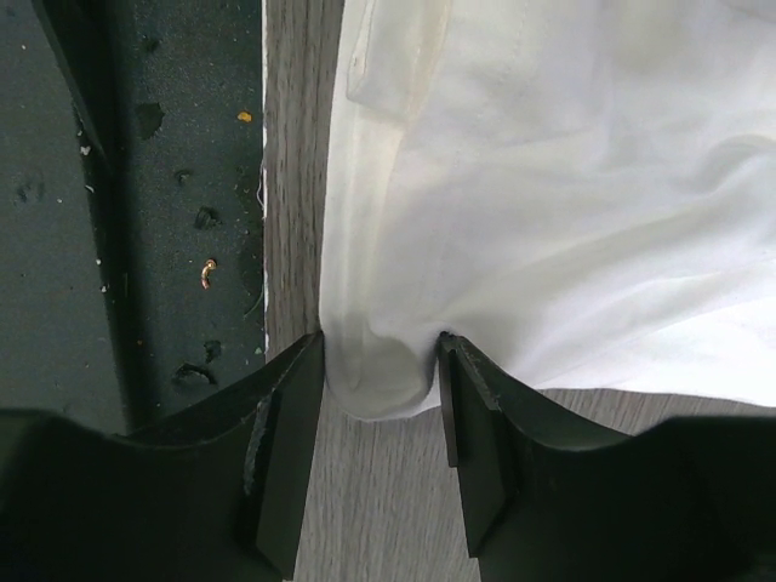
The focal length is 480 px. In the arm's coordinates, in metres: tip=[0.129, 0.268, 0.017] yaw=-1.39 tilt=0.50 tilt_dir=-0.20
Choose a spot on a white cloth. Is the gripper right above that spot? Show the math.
White cloth: at (551, 193)
Where the gripper would land: (380, 347)
Error right in the image ≈ 0.046 m
Error up in the image ≈ 0.048 m
Image right, in the arm's axes = (cos(yaw), sin(yaw)) = (cos(-1.39), sin(-1.39)) = (0.180, -0.984)
Image up, in the arm's axes = (-sin(yaw), cos(yaw)) = (0.984, 0.180)
Move = error right × image right + error up × image up = 0.046 × (0.180, -0.984) + 0.048 × (0.984, 0.180) = (0.056, -0.037) m
Target = tip + move = (0.129, 0.268) + (0.056, -0.037) = (0.185, 0.231) m
Length of the move = √(0.056² + (-0.037)²) = 0.067 m
Lined up (within 0.02 m)? 0.067 ≥ 0.02, so no
